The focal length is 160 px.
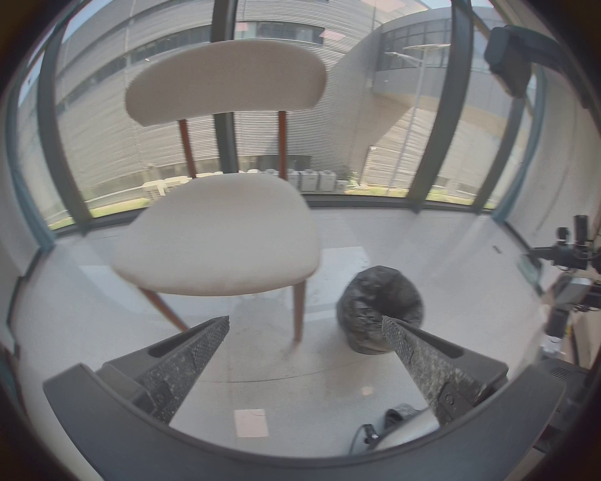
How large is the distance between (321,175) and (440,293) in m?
1.023

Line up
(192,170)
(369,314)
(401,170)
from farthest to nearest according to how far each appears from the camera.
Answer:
1. (401,170)
2. (192,170)
3. (369,314)

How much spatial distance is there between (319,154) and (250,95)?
0.747m

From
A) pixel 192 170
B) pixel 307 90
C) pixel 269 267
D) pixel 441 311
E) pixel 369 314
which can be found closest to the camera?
pixel 269 267

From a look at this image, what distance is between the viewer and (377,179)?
115.8 cm

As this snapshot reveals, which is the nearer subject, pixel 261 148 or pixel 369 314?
pixel 369 314

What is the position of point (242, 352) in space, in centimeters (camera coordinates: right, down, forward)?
(-19.8, 38.0, 47.6)

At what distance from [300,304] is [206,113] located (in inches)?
20.36

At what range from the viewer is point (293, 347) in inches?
19.93

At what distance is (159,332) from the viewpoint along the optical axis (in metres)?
0.457

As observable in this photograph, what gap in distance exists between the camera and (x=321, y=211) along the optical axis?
110.0cm

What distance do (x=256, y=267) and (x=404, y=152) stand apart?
4.512 feet

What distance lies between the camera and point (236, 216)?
0.936ft

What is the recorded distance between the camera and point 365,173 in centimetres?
110.4

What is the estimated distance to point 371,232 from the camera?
38.82 inches

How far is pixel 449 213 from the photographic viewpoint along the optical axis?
136.5 cm

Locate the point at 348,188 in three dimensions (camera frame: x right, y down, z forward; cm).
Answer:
(36.6, -40.3, 117.0)

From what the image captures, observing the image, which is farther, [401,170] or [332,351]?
[401,170]

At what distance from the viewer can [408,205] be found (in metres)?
1.282

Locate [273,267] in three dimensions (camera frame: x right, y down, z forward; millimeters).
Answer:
(-37, 36, 220)

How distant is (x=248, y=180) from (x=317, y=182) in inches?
30.89

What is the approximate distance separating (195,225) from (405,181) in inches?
60.26

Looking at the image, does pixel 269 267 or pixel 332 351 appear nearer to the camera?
pixel 269 267
